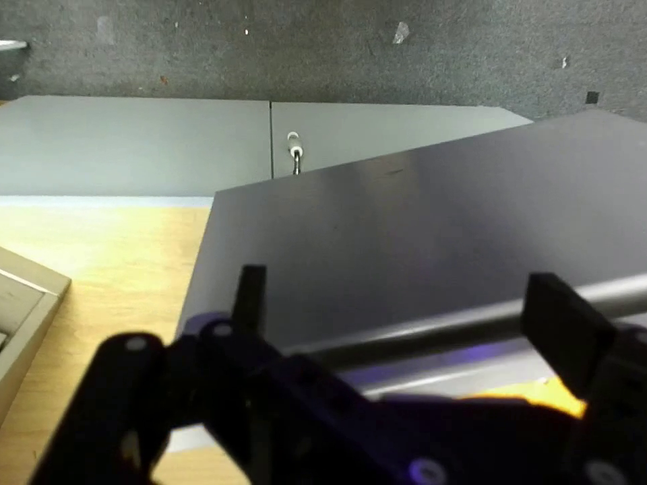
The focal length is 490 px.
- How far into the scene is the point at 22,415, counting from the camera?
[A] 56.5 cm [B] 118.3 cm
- [A] 56.5 cm
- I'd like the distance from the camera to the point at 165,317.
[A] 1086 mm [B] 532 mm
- [B] 532 mm
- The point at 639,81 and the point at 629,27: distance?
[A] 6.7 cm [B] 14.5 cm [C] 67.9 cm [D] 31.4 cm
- [B] 14.5 cm
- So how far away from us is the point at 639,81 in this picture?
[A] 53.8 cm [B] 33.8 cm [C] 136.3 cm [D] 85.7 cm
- [C] 136.3 cm
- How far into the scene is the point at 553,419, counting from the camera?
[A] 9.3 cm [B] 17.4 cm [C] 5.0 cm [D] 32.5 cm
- [A] 9.3 cm
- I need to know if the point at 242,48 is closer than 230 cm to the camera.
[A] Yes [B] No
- [A] Yes
